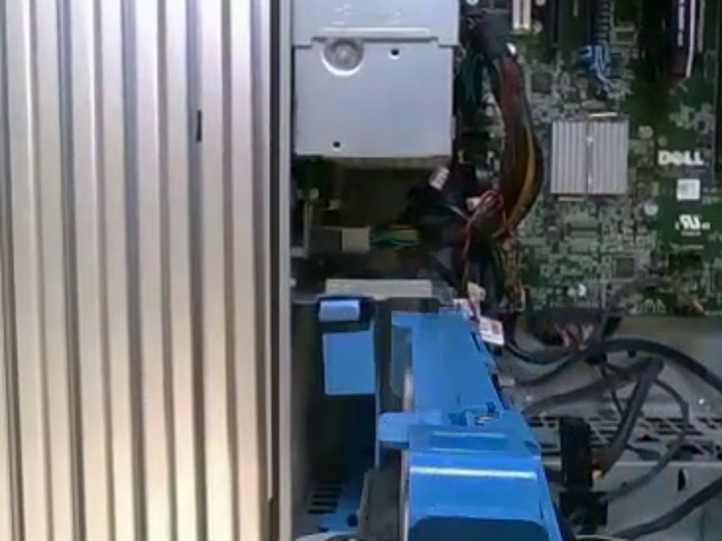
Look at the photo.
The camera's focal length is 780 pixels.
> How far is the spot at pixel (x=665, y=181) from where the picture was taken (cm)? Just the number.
45.8
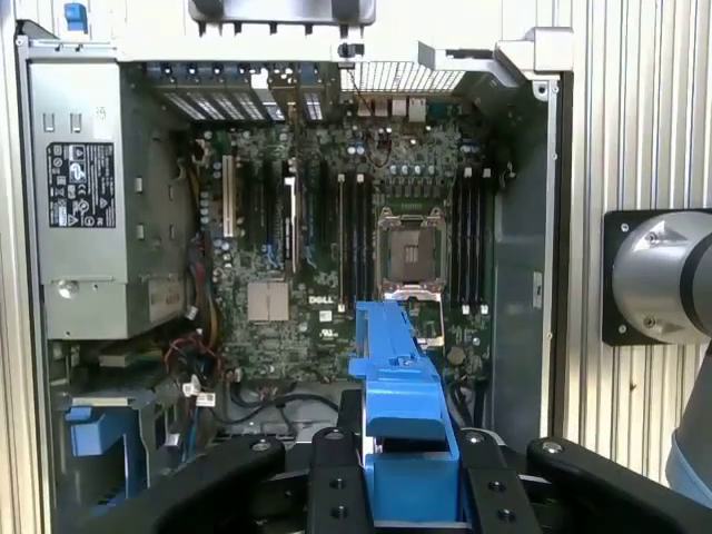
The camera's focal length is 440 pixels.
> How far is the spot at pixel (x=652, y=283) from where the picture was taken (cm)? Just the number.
46.9
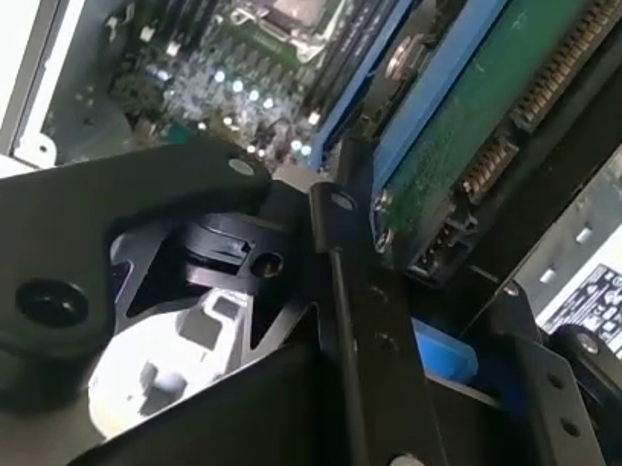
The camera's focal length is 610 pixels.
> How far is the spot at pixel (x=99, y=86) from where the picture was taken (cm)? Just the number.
44.9
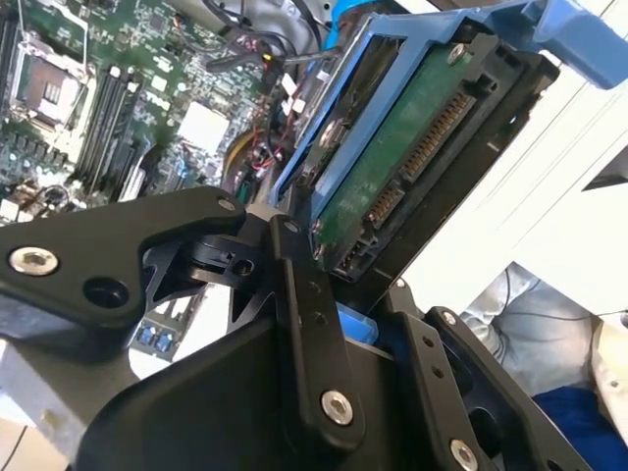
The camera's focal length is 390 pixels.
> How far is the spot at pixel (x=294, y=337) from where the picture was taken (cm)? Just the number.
7.6
